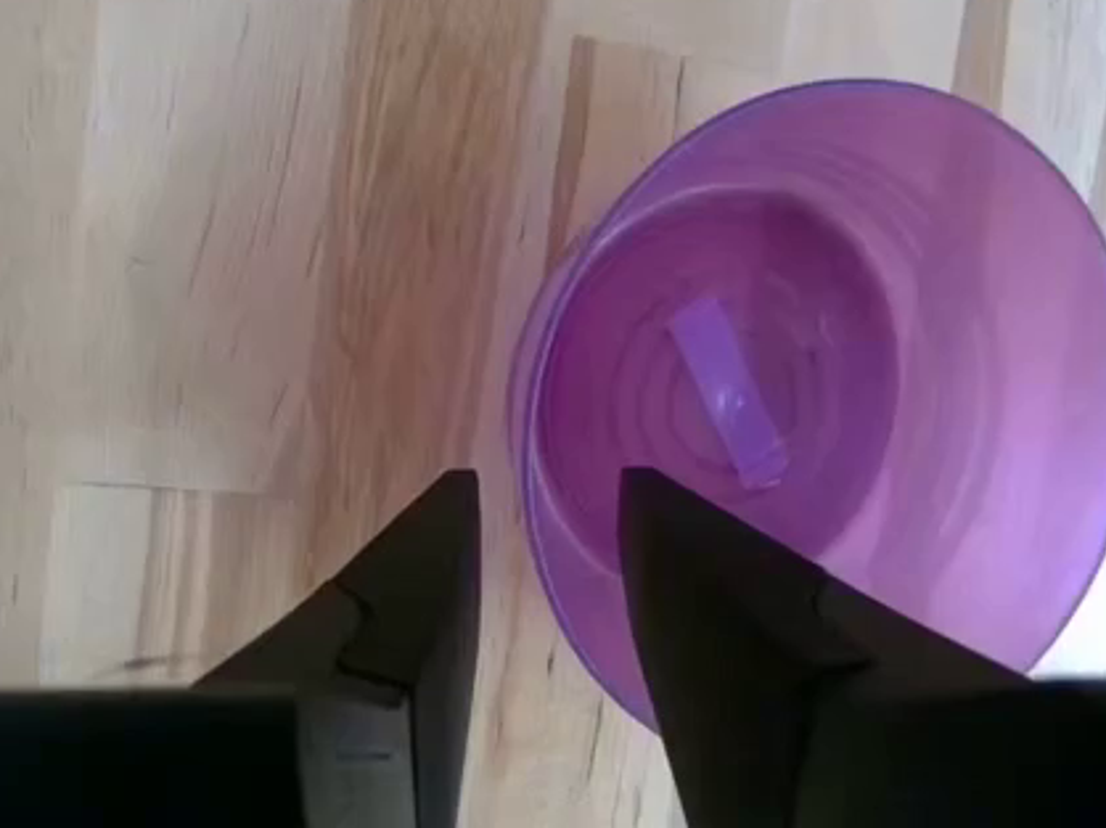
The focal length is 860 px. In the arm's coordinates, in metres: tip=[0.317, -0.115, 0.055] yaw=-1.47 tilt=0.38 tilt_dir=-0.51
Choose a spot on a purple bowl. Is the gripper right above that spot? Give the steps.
Purple bowl: pixel (834, 379)
Going straight down, the gripper lands at: (445, 429)
Error right in the picture: about 0.089 m
Error up in the picture: about 0.009 m
Picture right, in the arm's axes = (cos(yaw), sin(yaw)) = (cos(-1.47), sin(-1.47)) = (0.101, -0.995)
Picture up, in the arm's axes = (-sin(yaw), cos(yaw)) = (0.995, 0.101)
Move = error right * picture right + error up * picture up = 0.089 * (0.101, -0.995) + 0.009 * (0.995, 0.101) = (0.018, -0.088) m
Target = tip + move = (0.317, -0.115) + (0.018, -0.088) = (0.335, -0.203) m
Distance to move = sqrt(0.018^2 + (-0.088)^2) = 0.090 m
Lined up (within 0.02 m)? 0.090 >= 0.02, so no
